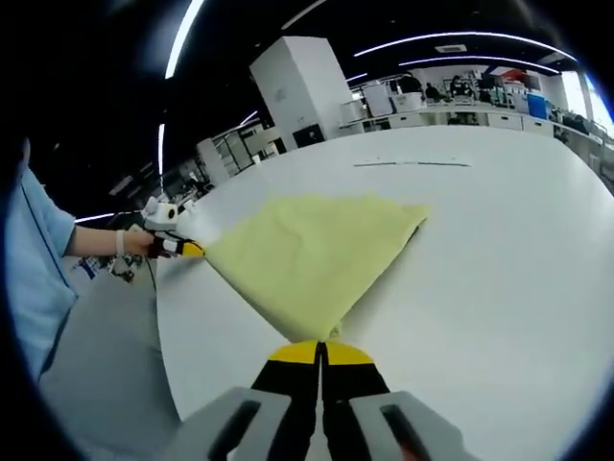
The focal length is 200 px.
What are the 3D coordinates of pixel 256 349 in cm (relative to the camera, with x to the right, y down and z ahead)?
(-5.4, 9.3, 16.0)

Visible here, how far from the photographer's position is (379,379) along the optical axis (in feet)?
0.222

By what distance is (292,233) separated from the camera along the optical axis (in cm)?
29.1

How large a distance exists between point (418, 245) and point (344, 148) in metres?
0.667

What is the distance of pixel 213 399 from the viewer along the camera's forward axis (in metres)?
0.125

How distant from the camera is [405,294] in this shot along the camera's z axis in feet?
0.491

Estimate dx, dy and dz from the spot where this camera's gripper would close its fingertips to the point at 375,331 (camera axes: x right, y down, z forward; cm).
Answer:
(3.2, 0.8, 0.8)

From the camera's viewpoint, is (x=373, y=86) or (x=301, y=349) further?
(x=373, y=86)

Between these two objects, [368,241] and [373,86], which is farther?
[373,86]

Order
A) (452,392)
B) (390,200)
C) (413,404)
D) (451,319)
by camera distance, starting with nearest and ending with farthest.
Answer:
(413,404)
(452,392)
(451,319)
(390,200)

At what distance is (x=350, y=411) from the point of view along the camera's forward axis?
0.050 m

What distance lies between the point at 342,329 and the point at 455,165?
0.376m

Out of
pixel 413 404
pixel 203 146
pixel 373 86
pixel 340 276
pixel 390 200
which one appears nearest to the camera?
pixel 413 404

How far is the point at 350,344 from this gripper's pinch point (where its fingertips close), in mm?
23

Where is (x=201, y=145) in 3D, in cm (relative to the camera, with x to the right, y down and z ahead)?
(-330.5, -288.6, 461.5)

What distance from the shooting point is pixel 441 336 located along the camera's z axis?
0.109 m

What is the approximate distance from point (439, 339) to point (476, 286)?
0.055 m

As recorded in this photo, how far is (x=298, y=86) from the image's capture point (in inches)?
84.97

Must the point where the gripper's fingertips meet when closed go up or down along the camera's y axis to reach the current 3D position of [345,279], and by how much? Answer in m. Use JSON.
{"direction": "up", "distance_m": 0.026}

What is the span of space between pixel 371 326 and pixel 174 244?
1.321ft

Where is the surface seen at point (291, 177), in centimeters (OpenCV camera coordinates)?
(-8.5, -22.5, 63.4)

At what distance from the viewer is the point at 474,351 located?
8.8 centimetres

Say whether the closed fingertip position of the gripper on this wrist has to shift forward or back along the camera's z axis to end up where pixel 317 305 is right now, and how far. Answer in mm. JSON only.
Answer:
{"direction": "forward", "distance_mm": 36}

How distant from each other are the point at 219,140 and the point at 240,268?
6207mm

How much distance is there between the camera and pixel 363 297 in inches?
6.49

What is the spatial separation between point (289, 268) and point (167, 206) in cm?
36.1

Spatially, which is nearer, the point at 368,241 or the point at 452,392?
the point at 452,392
